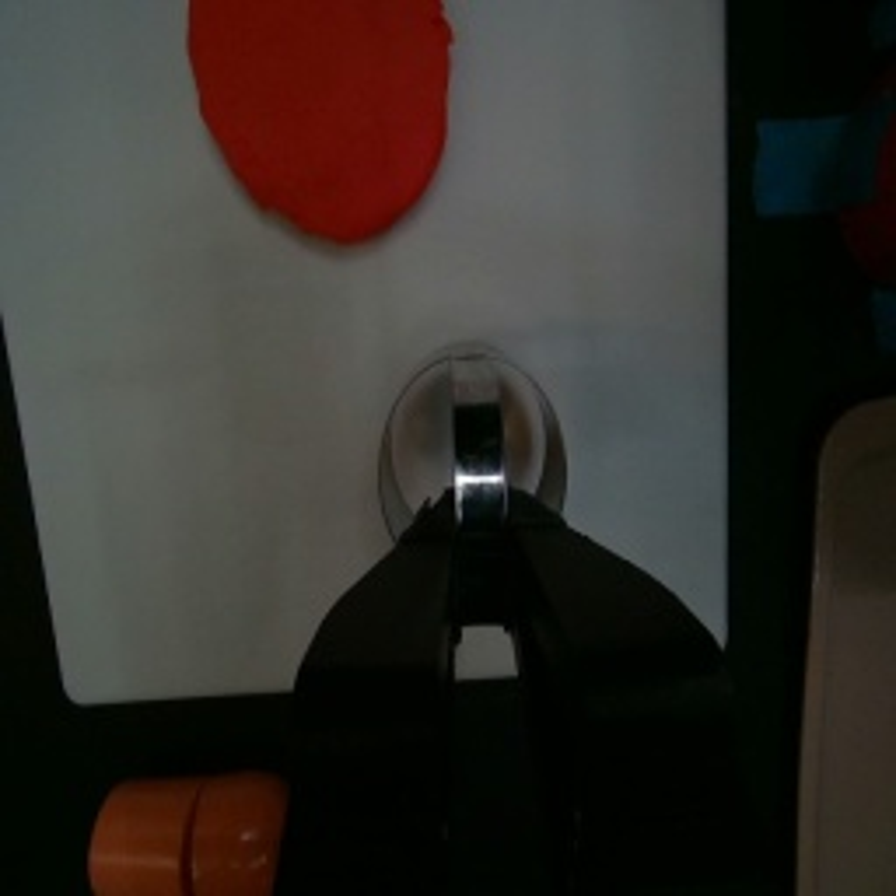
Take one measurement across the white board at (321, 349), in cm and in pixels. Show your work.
Physical span ≈ 28.5 cm
Edges: (12, 352), (723, 346)
Span in the image = √((723 - 12)² + (352 - 346)²) = 711 px
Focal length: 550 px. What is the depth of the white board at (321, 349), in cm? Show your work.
Depth = focal length · physical span / span in the image = 550 · 28.5 / 711 = 22.0 cm
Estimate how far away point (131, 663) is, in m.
0.23
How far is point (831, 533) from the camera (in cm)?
21.0
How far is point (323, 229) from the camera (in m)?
0.21
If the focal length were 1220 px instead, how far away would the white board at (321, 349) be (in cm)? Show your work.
Depth = focal length · physical span / span in the image = 1220 · 28.5 / 711 = 48.9 cm
